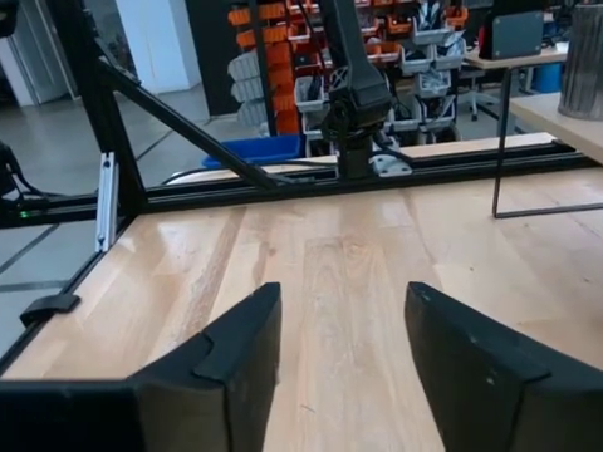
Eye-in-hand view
The point at x=250, y=101 vs the point at x=471, y=37: is the first one farther from the camera?
(A) No (B) Yes
B
The point at x=69, y=431 or the point at x=364, y=386, which one's closer?
(A) the point at x=69, y=431 (B) the point at x=364, y=386
A
What is the depth value of the point at x=411, y=170?
(A) 634 millimeters (B) 907 millimeters
A
